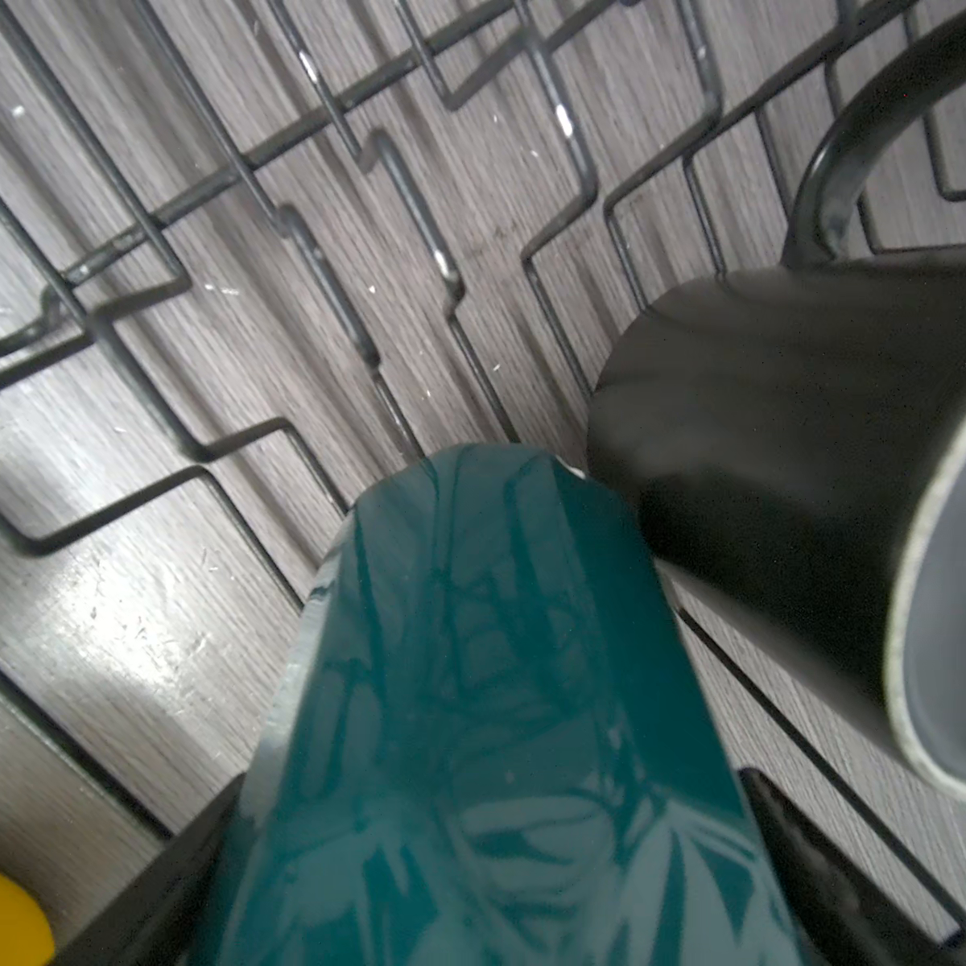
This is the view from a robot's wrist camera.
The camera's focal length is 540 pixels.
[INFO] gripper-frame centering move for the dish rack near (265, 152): 6cm left, 10cm up
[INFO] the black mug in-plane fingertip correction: 6cm right, 6cm up
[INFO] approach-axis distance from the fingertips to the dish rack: 10cm
